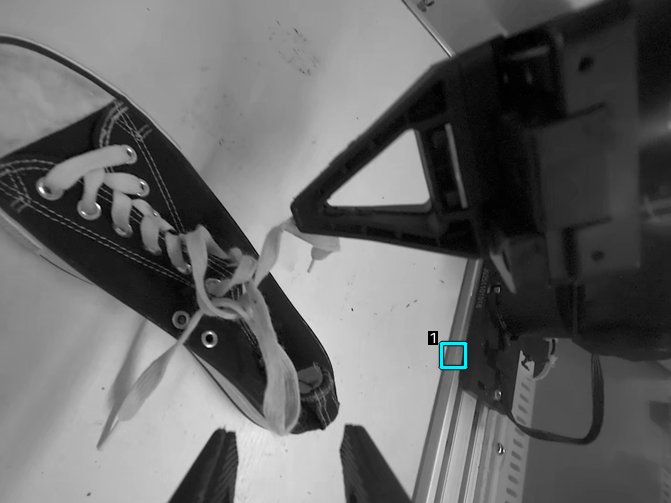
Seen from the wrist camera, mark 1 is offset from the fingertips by 15.2 cm to the right.
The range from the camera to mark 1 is 30.1 cm.
